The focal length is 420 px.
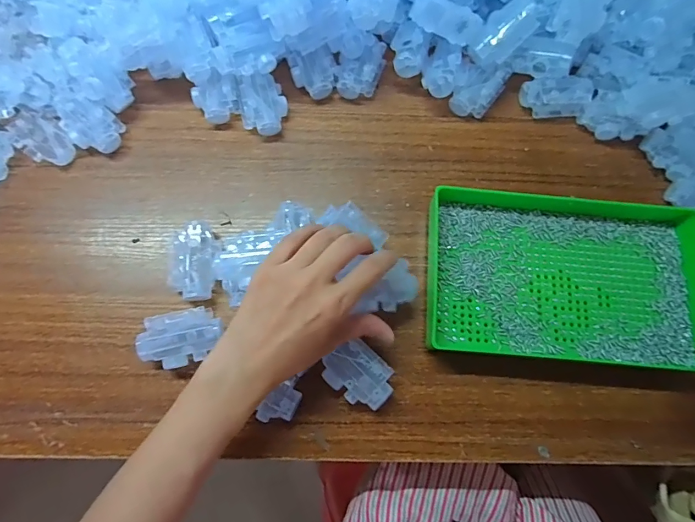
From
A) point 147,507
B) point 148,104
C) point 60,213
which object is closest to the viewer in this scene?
point 147,507

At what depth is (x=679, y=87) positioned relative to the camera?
0.40 m

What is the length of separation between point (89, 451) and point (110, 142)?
28.6 centimetres

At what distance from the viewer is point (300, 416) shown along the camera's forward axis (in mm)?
358

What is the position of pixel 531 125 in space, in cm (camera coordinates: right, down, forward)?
(19.7, -14.5, 44.9)

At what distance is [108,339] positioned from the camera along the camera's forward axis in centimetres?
37.0

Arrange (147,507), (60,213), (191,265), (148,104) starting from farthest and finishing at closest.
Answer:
(148,104), (60,213), (191,265), (147,507)

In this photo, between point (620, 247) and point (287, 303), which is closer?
point (287, 303)

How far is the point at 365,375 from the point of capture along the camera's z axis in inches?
13.52

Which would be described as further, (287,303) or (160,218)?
(160,218)

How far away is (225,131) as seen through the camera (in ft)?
1.42

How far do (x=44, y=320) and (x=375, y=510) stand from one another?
1.183ft

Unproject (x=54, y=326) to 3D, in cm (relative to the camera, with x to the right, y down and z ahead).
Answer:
(-26.4, 5.9, 36.9)

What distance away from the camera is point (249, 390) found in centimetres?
28.1

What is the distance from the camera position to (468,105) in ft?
1.41

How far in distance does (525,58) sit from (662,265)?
0.24 m

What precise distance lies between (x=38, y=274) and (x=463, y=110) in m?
0.45

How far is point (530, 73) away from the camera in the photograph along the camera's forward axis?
435mm

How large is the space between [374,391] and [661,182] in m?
0.37

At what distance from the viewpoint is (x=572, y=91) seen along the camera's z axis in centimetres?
42.7

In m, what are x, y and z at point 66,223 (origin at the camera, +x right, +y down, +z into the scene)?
(-0.272, -0.036, 0.398)

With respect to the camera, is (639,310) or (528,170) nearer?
(639,310)

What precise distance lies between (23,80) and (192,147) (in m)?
0.17
